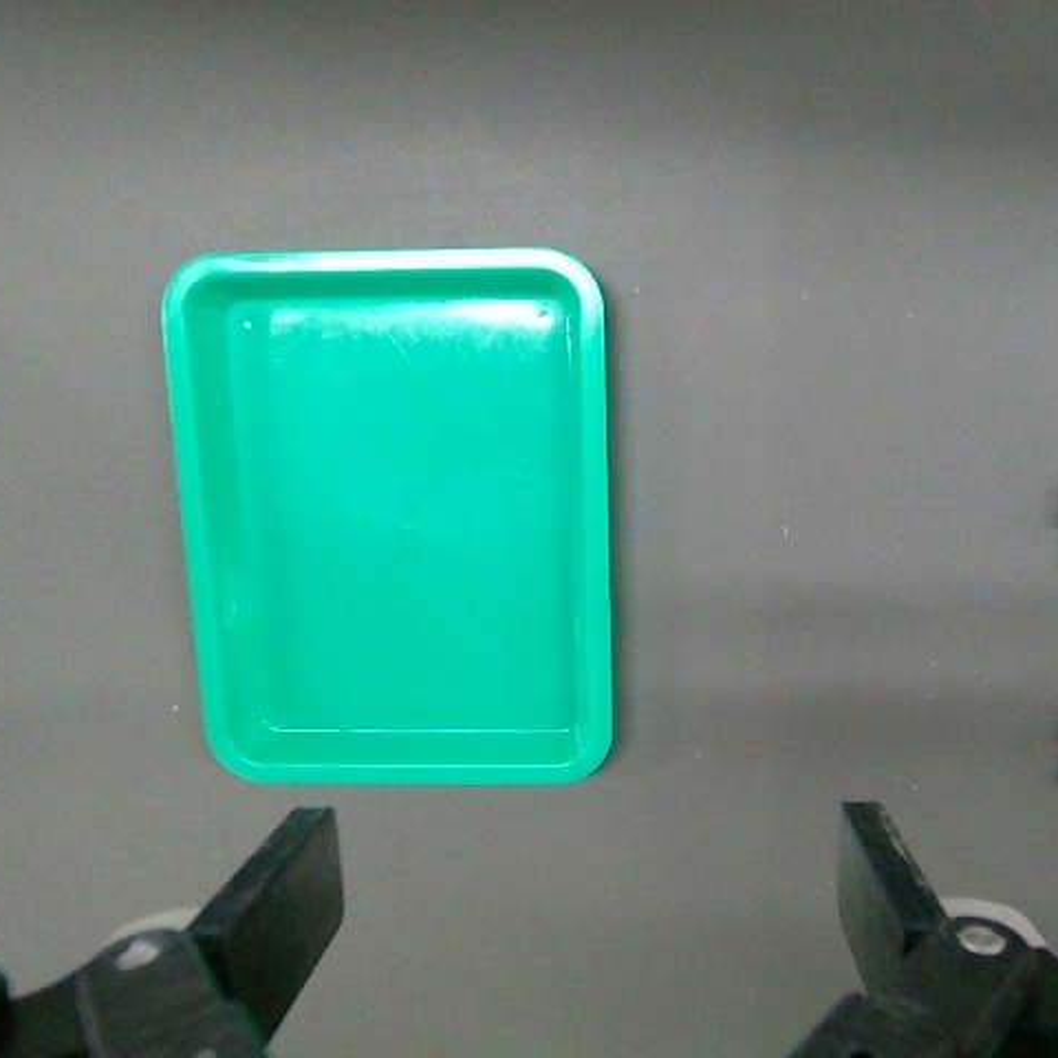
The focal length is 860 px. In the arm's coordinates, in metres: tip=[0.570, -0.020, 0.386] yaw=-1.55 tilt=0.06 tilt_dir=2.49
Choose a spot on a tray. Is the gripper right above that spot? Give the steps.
Tray: at (386, 519)
Where the gripper would land: (652, 554)
Gap right in the picture ≈ -0.171 m
Gap up in the picture ≈ 0.025 m
Picture right, in the arm's axes = (cos(yaw), sin(yaw)) = (cos(-1.55), sin(-1.55)) = (0.021, -1.000)
Picture up, in the arm's axes = (-sin(yaw), cos(yaw)) = (1.000, 0.021)
Move = gap right × picture right + gap up × picture up = -0.171 × (0.021, -1.000) + 0.025 × (1.000, 0.021) = (0.021, 0.172) m
Goal = tip + move = (0.570, -0.020) + (0.021, 0.172) = (0.591, 0.152) m
Distance to move = √(0.021² + 0.172²) = 0.173 m
Lined up (within 0.02 m)? 0.173 ≥ 0.02, so no
